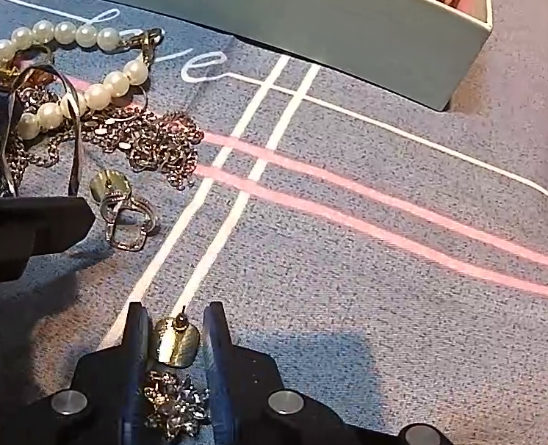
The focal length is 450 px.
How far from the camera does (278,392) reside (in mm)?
87

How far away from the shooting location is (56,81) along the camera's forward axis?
0.16 m

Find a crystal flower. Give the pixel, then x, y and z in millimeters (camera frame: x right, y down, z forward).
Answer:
(173, 408), at (-25, 51, 113)

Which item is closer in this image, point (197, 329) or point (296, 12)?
point (197, 329)

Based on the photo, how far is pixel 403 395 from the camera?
122mm

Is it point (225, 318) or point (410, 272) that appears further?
point (410, 272)

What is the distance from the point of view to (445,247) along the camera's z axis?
0.481 feet

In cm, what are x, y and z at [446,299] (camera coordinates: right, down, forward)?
(5.7, 2.5, 13.8)

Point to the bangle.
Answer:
[70, 136]

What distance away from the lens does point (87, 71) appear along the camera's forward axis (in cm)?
16.1

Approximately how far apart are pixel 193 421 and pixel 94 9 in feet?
0.57

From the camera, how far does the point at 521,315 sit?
133 mm

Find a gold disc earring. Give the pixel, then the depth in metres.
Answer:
(177,342), 0.123 metres

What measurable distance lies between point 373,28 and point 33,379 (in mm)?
164

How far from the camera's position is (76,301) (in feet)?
0.41

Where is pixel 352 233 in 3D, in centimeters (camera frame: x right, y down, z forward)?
(2.6, 0.4, 14.7)

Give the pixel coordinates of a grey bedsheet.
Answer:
(431, 179)

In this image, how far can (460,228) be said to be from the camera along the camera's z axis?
150mm

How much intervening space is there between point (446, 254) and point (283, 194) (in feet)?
0.20

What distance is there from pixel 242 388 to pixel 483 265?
0.10 meters

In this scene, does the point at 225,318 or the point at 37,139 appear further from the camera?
the point at 37,139
